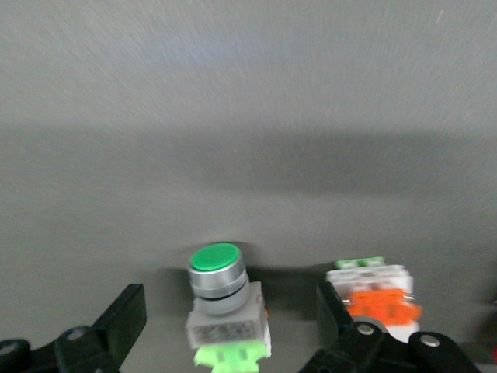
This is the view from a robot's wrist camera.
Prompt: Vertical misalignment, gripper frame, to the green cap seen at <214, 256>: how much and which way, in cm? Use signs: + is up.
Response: +3.2

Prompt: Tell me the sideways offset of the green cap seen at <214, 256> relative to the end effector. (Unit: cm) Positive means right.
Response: -0.7

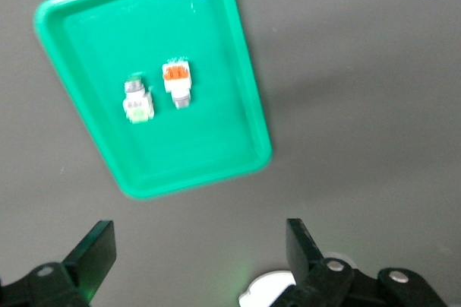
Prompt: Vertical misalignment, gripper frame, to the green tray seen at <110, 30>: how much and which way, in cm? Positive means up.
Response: +17.7

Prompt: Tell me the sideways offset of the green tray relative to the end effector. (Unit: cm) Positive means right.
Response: -14.5

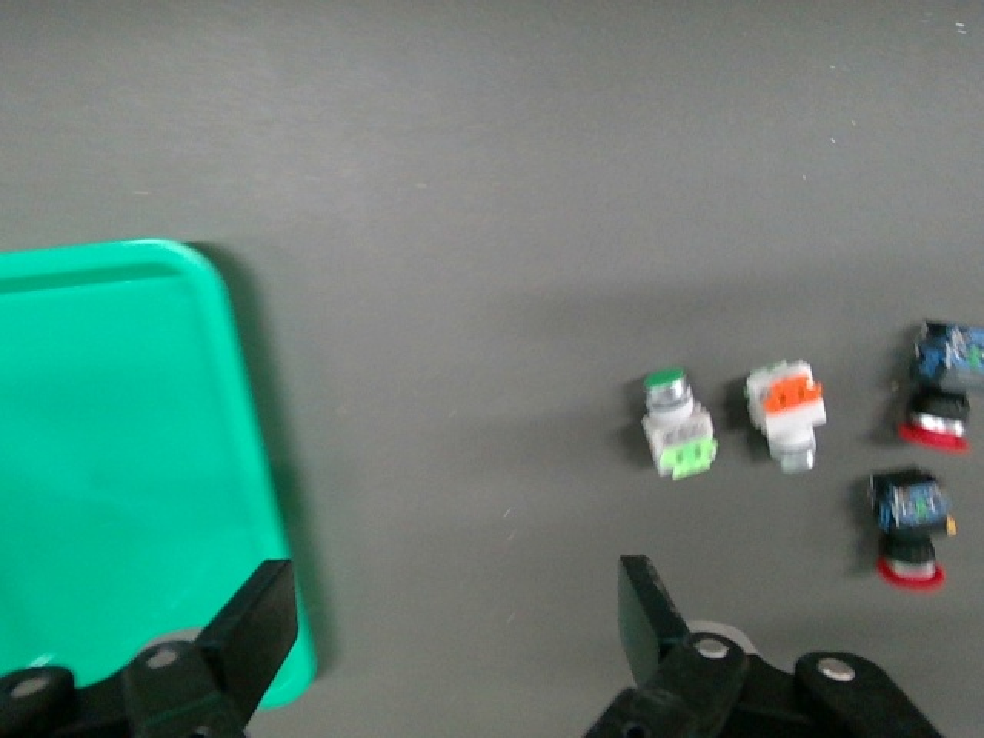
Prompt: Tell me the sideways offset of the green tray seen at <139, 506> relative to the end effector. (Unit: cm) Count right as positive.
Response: -23.7

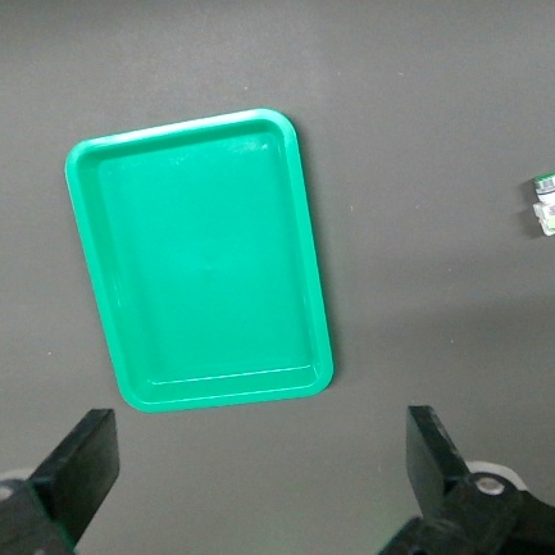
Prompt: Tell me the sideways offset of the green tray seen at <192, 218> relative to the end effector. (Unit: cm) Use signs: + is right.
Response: -10.9

